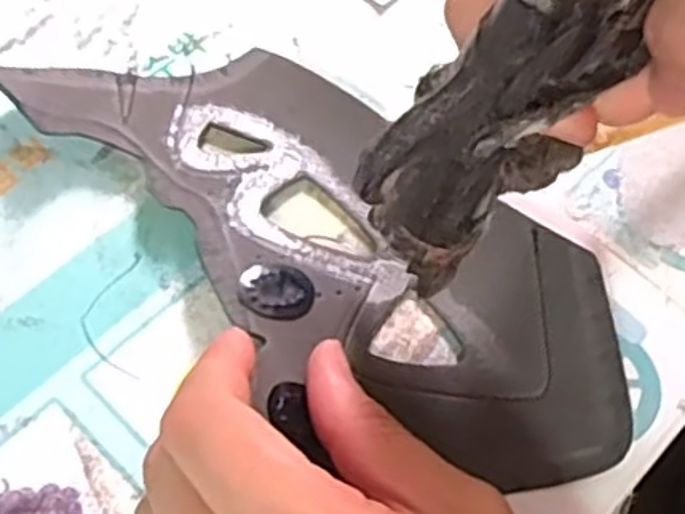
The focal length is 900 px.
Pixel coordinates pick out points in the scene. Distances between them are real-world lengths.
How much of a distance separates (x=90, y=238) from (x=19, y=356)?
1.75 inches

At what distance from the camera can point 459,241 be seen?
0.249 metres

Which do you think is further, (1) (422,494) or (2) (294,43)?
(2) (294,43)

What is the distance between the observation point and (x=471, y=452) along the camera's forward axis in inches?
10.82

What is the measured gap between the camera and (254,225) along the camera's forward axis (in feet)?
0.977

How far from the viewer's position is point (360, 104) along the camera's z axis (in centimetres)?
32.8

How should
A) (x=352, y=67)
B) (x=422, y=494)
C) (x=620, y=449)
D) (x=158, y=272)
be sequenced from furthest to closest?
(x=352, y=67) > (x=158, y=272) > (x=620, y=449) > (x=422, y=494)

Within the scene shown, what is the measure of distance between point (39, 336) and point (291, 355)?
3.24 inches

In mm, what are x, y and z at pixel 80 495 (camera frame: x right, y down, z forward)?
(-76, 70, 266)

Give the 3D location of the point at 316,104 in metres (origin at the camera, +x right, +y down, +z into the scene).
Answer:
(-0.009, -0.055, 0.327)

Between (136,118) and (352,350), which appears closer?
(352,350)

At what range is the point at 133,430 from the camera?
0.902ft

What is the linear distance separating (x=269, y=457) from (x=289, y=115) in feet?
0.512

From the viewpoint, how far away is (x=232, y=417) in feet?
0.678

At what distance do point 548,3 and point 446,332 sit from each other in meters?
0.135

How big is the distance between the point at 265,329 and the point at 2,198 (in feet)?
0.352

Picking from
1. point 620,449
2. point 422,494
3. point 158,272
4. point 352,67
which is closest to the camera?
point 422,494

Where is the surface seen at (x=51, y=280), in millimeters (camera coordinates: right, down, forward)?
(-94, 8, 297)

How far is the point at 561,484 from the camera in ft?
0.880

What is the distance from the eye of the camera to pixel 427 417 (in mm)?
278

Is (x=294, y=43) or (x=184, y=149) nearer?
(x=184, y=149)

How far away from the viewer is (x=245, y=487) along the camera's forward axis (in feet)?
0.644

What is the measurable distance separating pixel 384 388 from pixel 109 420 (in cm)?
8.4
